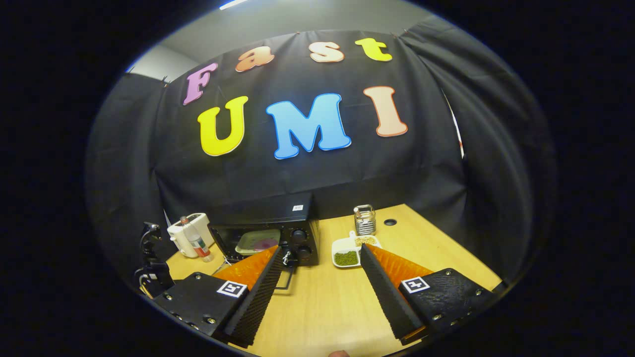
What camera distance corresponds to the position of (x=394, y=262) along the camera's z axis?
9.7cm

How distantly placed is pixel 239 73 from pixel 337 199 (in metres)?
0.969

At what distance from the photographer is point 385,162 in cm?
67.6

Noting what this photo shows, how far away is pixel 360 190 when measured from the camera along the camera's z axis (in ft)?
2.339

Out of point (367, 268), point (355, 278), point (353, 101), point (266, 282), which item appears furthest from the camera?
point (353, 101)

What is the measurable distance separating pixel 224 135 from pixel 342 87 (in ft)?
2.109

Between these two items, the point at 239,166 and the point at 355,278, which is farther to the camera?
the point at 239,166

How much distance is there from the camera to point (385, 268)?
90 mm

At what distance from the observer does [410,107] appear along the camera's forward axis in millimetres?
610

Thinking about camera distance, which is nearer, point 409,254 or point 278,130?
point 409,254

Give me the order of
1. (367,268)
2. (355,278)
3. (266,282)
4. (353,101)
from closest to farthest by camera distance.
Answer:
1. (266,282)
2. (367,268)
3. (355,278)
4. (353,101)

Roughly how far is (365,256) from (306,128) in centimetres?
64.5

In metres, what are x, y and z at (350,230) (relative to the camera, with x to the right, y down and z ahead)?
(0.129, 0.222, 0.609)

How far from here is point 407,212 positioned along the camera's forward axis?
64.1 cm

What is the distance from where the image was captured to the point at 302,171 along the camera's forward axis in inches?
27.96

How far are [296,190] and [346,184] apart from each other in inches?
9.12

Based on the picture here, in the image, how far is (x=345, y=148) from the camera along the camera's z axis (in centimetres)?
67.6

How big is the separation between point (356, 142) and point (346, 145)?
4.9 centimetres

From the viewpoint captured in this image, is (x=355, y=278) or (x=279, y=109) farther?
(x=279, y=109)

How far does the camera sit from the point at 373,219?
0.548 m

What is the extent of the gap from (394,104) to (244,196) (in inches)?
35.52

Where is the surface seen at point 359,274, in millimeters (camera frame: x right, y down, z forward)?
(111, 285, 355)

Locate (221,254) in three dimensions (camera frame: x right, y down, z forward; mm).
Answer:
(-400, 338, 499)
